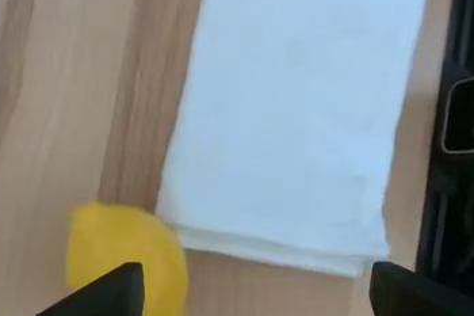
Question: Give the pixel coordinates of a white sheet.
Answer: (x=293, y=110)

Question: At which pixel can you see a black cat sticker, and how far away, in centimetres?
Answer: not in the image

